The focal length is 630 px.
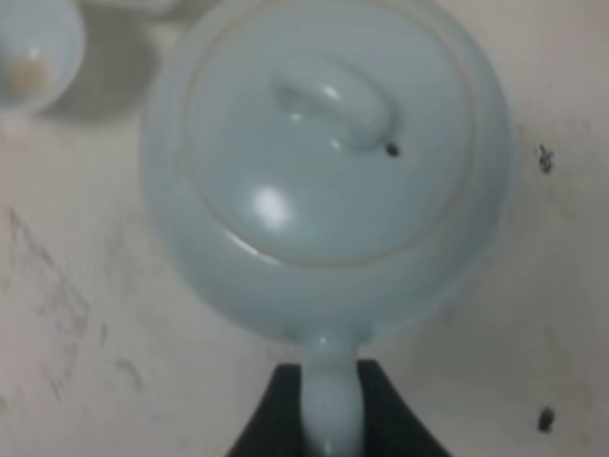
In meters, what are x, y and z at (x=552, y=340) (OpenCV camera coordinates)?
(0.106, 0.048, 0.272)

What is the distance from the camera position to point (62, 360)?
238 mm

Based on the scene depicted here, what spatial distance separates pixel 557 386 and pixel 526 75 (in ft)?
0.450

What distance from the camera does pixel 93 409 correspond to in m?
0.238

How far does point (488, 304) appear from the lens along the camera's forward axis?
10.61 inches

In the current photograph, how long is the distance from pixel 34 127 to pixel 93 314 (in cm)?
7.7

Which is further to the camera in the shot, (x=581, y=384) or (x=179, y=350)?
(x=581, y=384)

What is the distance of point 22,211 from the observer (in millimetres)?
244

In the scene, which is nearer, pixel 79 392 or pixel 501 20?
pixel 79 392

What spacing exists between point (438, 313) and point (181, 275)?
10.7 centimetres

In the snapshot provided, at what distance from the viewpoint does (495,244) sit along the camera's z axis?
0.896 feet

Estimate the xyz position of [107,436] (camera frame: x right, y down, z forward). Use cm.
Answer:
(-7.4, 7.8, 23.7)

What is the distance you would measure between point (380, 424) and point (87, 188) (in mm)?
187

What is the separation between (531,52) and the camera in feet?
0.951

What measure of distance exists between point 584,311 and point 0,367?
238mm

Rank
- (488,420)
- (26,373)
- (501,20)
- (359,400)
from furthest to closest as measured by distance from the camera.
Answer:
(501,20), (488,420), (26,373), (359,400)

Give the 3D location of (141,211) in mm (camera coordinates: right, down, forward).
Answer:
(-65, -7, 251)

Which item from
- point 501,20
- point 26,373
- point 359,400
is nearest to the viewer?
point 359,400

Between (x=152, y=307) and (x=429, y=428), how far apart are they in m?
0.122

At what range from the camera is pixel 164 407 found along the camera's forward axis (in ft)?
0.793

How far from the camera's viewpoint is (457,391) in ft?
0.859

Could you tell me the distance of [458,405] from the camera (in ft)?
0.857

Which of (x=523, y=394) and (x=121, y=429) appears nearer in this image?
(x=121, y=429)
